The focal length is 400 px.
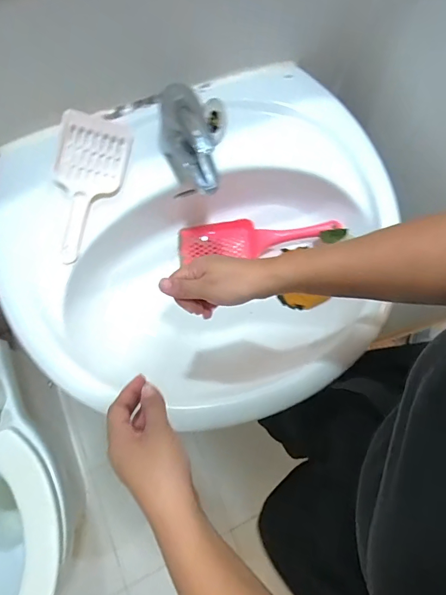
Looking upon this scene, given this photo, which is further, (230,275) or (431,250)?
(230,275)

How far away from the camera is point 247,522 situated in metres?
1.200

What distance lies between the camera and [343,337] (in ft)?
1.684

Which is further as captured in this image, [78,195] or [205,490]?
[205,490]

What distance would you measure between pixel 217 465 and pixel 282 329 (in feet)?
2.616

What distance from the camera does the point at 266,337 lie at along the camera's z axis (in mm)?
627

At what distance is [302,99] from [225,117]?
0.124 m

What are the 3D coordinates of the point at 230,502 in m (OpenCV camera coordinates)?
(0.026, 0.600, 1.221)

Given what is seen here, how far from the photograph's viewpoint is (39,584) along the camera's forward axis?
0.779 m

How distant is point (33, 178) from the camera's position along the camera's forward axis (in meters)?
0.533

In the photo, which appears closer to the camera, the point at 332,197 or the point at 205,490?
the point at 332,197

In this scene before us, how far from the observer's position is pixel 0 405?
2.648 feet

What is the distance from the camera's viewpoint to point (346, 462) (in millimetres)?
1031

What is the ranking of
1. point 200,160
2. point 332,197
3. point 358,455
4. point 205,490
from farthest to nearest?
point 205,490
point 358,455
point 332,197
point 200,160

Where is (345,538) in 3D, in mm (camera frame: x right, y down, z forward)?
(278, 541, 932)

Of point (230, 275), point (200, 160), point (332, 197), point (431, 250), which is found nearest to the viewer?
point (431, 250)

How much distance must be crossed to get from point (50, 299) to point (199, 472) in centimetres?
91.9

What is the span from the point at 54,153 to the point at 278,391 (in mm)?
427

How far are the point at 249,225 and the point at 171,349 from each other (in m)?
0.236

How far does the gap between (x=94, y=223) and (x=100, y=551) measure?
95.8 cm

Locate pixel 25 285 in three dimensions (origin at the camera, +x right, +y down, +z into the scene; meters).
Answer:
(-0.249, -0.017, 0.513)

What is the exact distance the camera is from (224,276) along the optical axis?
0.401m

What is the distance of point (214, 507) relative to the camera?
120.5 cm
